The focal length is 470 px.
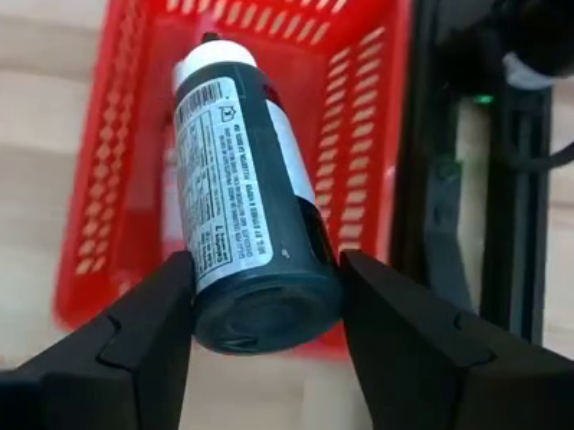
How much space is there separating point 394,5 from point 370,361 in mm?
157

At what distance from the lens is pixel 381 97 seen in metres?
0.195

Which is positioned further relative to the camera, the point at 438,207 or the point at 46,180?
the point at 438,207

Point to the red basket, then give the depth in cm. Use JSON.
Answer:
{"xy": [134, 157], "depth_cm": 20.6}

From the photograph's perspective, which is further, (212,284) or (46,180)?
(46,180)

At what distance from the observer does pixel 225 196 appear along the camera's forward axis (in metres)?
0.110

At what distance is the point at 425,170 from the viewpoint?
0.227 meters

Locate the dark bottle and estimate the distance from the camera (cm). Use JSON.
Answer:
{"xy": [238, 189], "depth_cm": 11.0}

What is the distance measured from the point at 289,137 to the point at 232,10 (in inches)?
4.26

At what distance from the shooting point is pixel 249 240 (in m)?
0.101

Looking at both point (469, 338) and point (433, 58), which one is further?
point (433, 58)

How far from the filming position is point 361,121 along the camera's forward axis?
0.205 metres

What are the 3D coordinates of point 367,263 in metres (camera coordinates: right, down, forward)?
(0.016, 0.010, 0.100)

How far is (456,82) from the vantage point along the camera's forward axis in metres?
0.231

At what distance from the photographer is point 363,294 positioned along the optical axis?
92 millimetres

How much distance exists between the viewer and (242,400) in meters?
0.224

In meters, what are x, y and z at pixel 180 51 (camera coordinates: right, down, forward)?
(-0.050, -0.078, 0.215)

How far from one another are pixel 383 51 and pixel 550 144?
0.119 metres

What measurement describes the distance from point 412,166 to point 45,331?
0.606 ft
